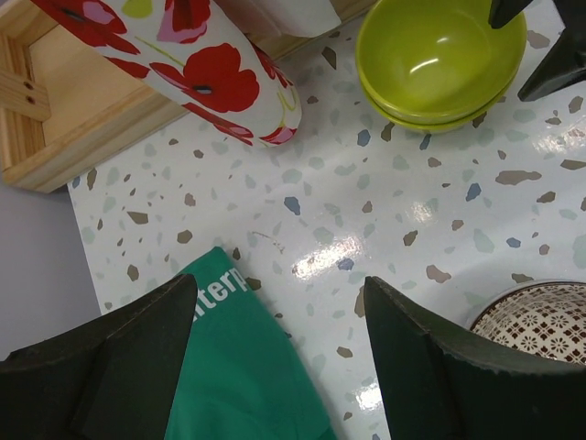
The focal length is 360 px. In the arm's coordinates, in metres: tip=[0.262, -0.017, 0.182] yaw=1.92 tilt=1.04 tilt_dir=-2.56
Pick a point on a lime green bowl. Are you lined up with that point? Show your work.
Lime green bowl: at (432, 60)
Going straight down, the gripper lands at: (358, 280)
Gap right in the picture: about 0.071 m
Gap up in the picture: about 0.180 m
Picture right, in the arm's axes = (cos(yaw), sin(yaw)) = (cos(1.92), sin(1.92)) = (-0.342, 0.940)
Picture up, in the arm's axes = (-sin(yaw), cos(yaw)) = (-0.940, -0.342)
Move = gap right * picture right + gap up * picture up = 0.071 * (-0.342, 0.940) + 0.180 * (-0.940, -0.342) = (-0.193, 0.005) m
Target = tip + move = (0.262, -0.017) + (-0.193, 0.005) = (0.069, -0.012) m
Distance to move = sqrt((-0.193)^2 + 0.005^2) = 0.193 m
Lined up (within 0.02 m)? 0.193 >= 0.02, so no
